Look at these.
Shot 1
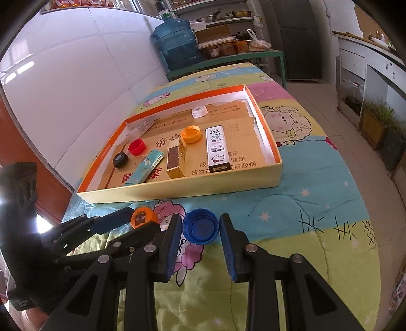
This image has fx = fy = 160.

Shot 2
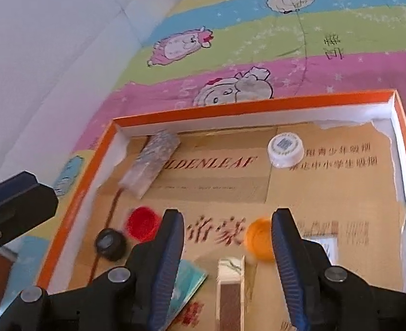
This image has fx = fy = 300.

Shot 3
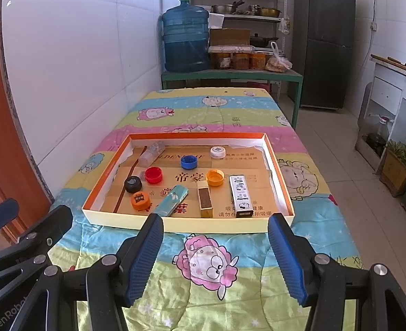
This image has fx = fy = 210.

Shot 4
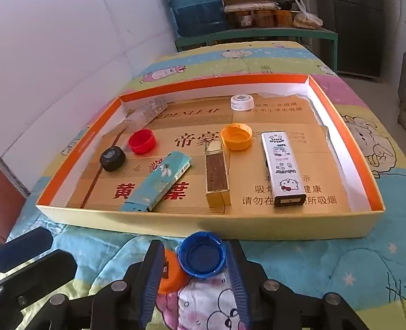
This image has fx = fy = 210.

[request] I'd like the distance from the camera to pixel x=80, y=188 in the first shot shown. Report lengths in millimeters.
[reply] It's 211 millimeters away.
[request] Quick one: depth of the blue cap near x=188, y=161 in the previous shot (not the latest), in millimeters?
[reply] About 394 millimeters.
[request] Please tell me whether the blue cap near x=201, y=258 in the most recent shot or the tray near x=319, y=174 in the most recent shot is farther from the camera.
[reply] It would be the tray.
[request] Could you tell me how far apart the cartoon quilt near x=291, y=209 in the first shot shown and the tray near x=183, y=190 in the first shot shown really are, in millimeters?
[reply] About 111 millimeters, straight-line.
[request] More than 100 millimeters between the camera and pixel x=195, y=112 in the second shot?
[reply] Yes
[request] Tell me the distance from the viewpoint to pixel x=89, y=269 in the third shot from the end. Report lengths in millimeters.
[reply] Roughly 259 millimeters from the viewpoint.
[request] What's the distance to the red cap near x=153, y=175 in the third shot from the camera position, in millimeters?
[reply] About 367 millimeters.
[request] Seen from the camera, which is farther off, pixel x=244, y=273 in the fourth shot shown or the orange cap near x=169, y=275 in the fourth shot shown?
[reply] Probably the orange cap near x=169, y=275 in the fourth shot shown.
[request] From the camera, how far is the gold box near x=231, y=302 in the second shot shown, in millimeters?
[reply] 178 millimeters.
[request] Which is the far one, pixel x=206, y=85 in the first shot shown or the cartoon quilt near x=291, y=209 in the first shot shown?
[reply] I'd go with pixel x=206, y=85 in the first shot shown.
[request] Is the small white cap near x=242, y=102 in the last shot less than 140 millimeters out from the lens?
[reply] No
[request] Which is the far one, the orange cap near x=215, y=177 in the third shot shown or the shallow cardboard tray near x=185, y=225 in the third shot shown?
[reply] The farther one is the orange cap.
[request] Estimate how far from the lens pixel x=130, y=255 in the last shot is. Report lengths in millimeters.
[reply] 146 millimeters from the camera.
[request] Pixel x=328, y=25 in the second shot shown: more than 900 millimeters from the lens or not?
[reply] No
